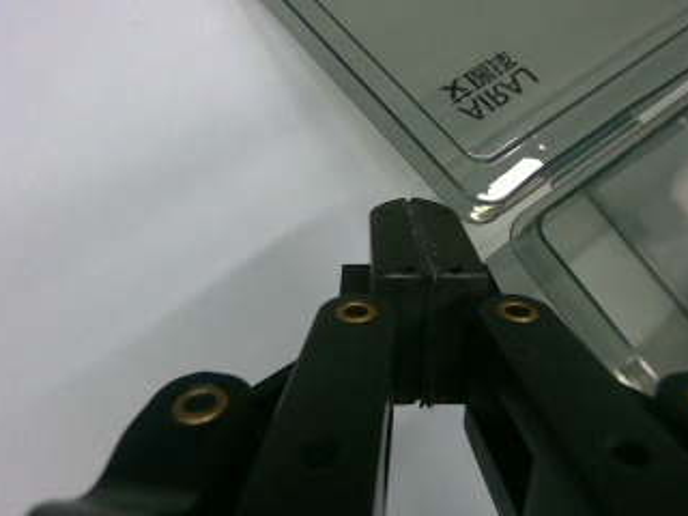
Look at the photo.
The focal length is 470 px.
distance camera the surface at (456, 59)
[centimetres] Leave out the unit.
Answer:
13.6
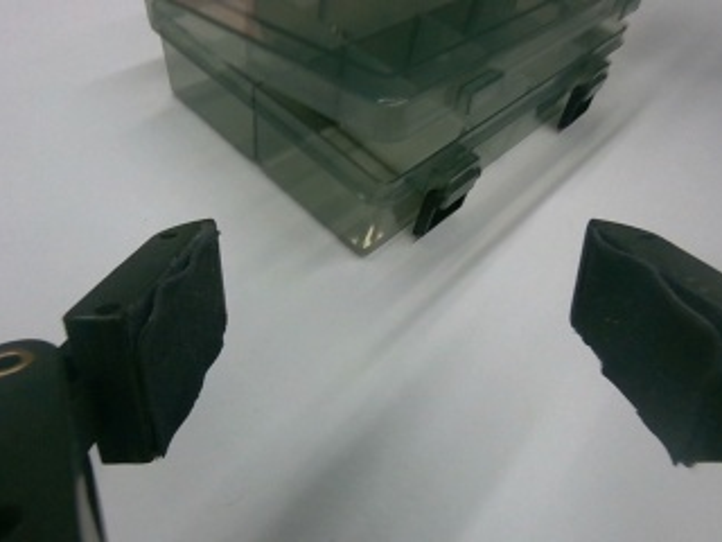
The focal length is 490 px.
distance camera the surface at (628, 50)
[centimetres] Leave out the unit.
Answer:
33.2
